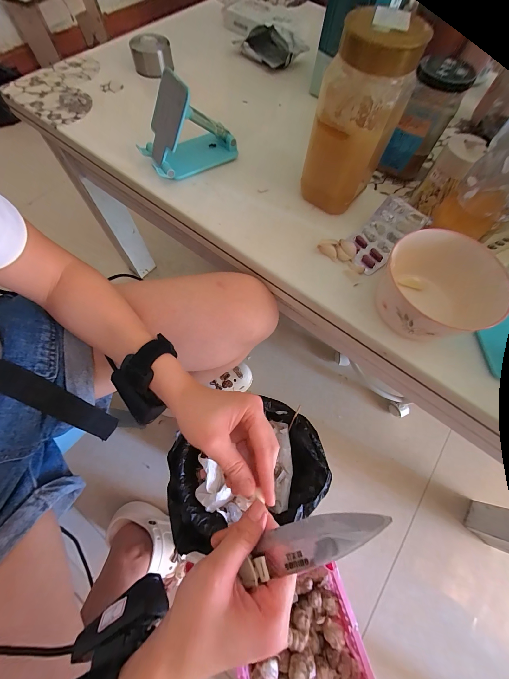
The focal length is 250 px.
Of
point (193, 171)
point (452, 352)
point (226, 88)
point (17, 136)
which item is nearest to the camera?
point (452, 352)

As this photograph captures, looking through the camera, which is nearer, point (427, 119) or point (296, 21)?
point (427, 119)

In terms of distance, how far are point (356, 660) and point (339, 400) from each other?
49.0 centimetres

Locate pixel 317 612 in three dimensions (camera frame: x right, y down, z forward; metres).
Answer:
(0.121, 0.523, 0.482)

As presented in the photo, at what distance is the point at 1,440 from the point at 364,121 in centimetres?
47.8

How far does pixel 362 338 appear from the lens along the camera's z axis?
0.29 metres

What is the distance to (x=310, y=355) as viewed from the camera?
0.77 metres

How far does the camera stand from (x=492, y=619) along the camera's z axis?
56.8cm

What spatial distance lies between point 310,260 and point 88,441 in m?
0.69

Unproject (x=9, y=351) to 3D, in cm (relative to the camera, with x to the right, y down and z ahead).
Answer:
(-27.0, 1.3, 27.8)

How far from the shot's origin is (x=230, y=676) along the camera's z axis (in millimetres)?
507

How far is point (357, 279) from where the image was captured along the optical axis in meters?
0.30

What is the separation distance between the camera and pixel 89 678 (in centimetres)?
16.6

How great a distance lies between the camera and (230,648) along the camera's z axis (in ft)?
0.51

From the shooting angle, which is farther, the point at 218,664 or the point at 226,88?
the point at 226,88

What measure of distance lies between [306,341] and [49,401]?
637mm

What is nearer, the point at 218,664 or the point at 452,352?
the point at 218,664

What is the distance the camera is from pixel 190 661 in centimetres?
15.4

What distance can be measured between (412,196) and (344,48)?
0.674 feet

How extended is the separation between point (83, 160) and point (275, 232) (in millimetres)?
336

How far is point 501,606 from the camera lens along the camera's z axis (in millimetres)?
576

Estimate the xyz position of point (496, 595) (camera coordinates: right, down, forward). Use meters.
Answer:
(0.559, 0.591, 0.582)

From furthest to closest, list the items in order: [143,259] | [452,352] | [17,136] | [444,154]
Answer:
1. [17,136]
2. [143,259]
3. [444,154]
4. [452,352]
